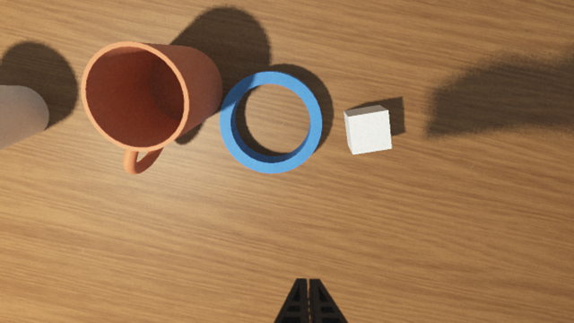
Is the block at (368, 129) more remote from the camera than the spot at (33, 144)? Yes or no?
no
distance from camera to the spot at (230, 141), in m? Reply in plain English.
0.325 meters, roughly.
Is the spot at (89, 311) more remote from the camera than the mug at (149, 96)? Yes or no?
yes
Of the two, the spot at (535, 284) and the spot at (352, 124), which one is farther back? Reply in plain English.
The spot at (535, 284) lies farther out.
From where the camera sits, does the spot at (369, 157) lie nearer than the spot at (439, 318)? Yes or no?
yes
